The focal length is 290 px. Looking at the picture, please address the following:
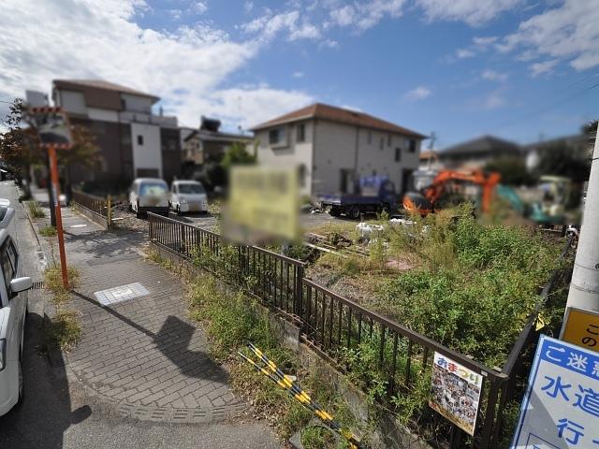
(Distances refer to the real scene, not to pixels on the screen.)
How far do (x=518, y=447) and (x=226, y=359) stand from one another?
10.6ft

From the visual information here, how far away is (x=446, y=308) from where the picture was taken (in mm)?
3279

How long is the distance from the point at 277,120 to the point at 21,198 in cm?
386

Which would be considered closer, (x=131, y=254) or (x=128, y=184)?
(x=128, y=184)

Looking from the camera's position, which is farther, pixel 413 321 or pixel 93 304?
pixel 93 304

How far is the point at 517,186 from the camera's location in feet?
3.14

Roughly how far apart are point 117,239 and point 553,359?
29.5 feet

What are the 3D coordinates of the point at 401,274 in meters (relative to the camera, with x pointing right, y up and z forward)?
(1.82, -0.89, 5.23)

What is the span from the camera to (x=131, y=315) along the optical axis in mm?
5031

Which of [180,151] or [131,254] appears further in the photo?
[131,254]

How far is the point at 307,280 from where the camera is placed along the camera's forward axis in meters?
3.71

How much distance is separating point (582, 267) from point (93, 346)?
5709 mm

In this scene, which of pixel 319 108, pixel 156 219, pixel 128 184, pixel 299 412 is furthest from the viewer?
pixel 156 219

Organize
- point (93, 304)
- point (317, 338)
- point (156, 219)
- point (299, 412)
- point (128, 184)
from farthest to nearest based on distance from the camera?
point (156, 219), point (93, 304), point (317, 338), point (299, 412), point (128, 184)

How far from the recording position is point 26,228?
10320mm

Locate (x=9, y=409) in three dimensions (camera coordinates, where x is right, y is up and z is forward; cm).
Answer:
(-283, -181, 288)

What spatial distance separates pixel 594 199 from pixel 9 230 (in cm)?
686

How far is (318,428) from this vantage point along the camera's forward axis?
2.92 m

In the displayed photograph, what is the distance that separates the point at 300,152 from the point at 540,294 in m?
4.33

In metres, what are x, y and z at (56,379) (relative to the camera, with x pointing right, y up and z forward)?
(-2.97, -1.89, 3.59)

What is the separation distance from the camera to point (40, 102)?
160cm

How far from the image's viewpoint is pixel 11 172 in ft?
10.8

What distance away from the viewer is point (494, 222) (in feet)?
4.04
